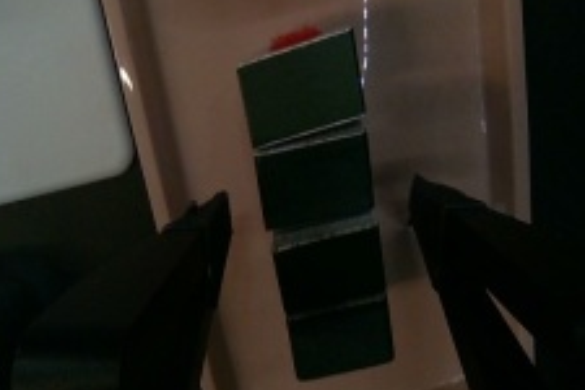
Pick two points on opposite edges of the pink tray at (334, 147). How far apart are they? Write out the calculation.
Actual size ≈ 16.3 cm
Edges: (142, 159), (526, 136)
Size in the image = sqrt((526 - 142)^2 + (159 - 136)^2) = 385 px
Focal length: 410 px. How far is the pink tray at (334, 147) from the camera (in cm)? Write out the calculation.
Depth = focal length * actual size / size in the image = 410 * 16.3 / 385 = 17.4 cm
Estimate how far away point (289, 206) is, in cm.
13.9
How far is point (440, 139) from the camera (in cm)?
18.1
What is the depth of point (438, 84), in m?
0.176
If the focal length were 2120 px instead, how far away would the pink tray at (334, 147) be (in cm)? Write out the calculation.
Depth = focal length * actual size / size in the image = 2120 * 16.3 / 385 = 89.8 cm
